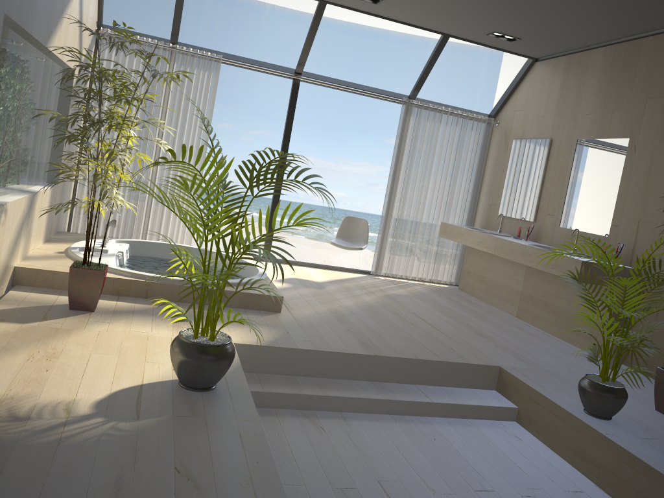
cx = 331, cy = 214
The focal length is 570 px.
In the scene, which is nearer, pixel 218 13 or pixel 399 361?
pixel 399 361

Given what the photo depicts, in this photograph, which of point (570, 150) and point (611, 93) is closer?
point (611, 93)

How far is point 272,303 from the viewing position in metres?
4.27

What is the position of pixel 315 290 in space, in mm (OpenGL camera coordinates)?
(-154, -709, -5334)

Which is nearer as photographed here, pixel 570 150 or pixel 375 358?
pixel 375 358

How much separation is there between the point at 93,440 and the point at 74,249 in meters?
2.74

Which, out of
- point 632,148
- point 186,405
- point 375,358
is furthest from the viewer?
point 632,148

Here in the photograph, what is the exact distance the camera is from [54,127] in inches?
181

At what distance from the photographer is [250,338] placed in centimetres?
354

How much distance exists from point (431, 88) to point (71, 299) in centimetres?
1467

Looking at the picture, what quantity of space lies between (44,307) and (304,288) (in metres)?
2.41

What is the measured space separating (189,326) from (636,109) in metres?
4.05

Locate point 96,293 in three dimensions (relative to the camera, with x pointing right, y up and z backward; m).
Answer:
(-1.42, -0.48, -3.48)

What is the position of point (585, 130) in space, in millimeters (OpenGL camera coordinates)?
(2410, 803, -5449)

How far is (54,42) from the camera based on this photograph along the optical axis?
3.87m

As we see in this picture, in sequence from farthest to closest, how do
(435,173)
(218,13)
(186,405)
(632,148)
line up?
1. (218,13)
2. (435,173)
3. (632,148)
4. (186,405)

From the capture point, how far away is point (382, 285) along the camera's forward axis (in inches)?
246

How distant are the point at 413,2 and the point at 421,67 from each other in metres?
11.9

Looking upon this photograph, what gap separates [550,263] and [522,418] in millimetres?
1623

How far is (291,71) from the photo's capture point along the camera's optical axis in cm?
629

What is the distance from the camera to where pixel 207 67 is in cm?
594

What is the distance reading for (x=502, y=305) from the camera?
6062 mm

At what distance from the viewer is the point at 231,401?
8.47 feet
